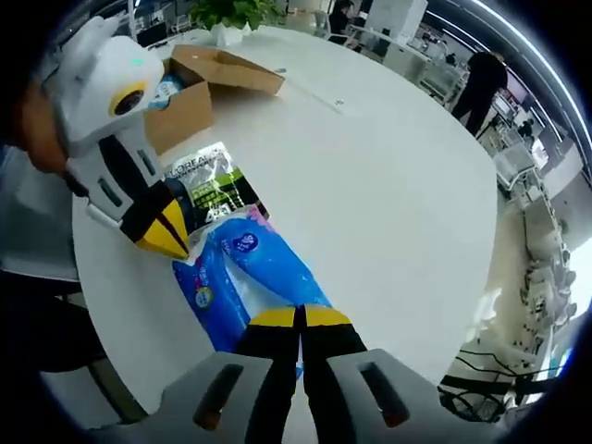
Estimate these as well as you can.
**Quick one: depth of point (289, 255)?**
approximately 0.134 meters

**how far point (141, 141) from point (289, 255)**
approximately 0.157 meters

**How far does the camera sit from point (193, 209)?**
approximately 0.218 meters

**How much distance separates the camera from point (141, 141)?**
approximately 0.116 meters

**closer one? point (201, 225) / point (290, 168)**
point (201, 225)

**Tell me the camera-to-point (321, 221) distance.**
approximately 0.237 meters

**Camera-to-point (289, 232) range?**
approximately 0.226 meters

